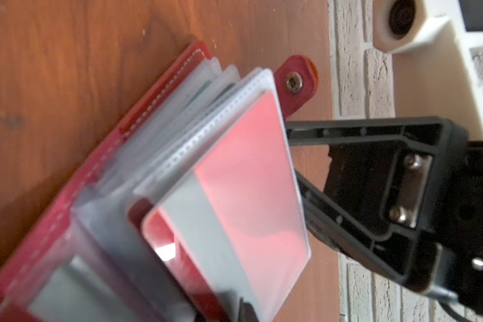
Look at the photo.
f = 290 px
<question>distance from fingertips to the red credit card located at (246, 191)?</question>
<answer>1.6 inches.</answer>
